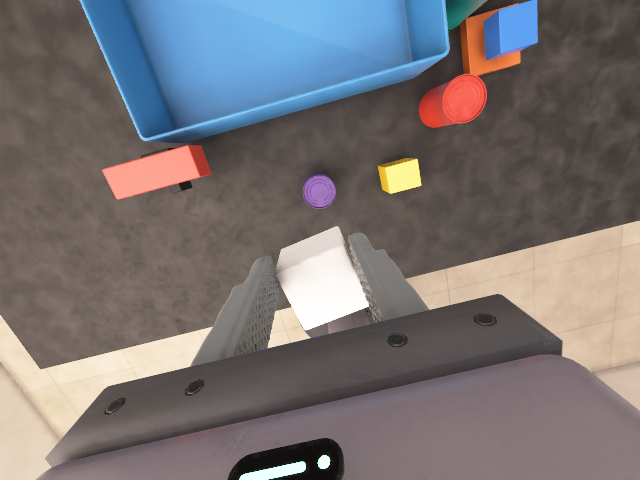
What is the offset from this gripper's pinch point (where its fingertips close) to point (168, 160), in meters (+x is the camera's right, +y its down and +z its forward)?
(-0.209, -0.126, 0.204)

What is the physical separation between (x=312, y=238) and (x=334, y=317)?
0.199 feet

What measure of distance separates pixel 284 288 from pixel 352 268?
4.7cm

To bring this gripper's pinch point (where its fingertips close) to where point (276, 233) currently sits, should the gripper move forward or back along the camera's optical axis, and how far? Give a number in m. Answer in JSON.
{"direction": "forward", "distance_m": 0.407}

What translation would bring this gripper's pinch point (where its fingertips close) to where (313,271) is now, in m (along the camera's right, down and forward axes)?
(0.000, 0.006, -0.005)

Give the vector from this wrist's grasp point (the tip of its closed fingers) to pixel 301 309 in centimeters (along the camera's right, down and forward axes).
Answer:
(-0.8, 3.3, 0.3)

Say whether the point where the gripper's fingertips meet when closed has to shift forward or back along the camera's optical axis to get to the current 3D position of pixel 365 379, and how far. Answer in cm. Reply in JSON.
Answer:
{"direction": "back", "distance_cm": 12.8}

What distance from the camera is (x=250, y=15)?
467mm

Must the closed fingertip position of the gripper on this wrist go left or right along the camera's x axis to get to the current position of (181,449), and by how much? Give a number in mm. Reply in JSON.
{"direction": "left", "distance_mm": 21}

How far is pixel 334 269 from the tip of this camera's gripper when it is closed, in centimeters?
1.6

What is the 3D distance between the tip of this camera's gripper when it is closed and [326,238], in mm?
22

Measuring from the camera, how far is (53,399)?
5.264ft

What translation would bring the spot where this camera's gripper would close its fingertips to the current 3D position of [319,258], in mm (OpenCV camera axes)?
(4, -3, -8)

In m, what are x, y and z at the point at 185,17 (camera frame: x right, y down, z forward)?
(-0.226, -0.374, 0.465)

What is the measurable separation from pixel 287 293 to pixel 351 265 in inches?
1.83

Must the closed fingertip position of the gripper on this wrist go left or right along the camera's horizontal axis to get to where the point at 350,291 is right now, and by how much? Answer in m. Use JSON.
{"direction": "right", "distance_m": 0.025}

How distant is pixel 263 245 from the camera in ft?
1.97

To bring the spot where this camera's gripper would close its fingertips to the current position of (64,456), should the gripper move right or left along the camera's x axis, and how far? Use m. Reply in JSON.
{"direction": "left", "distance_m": 0.050}

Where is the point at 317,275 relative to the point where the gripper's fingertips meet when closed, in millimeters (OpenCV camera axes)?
(3, 9, -4)

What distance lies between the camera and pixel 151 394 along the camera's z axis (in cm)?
6.9
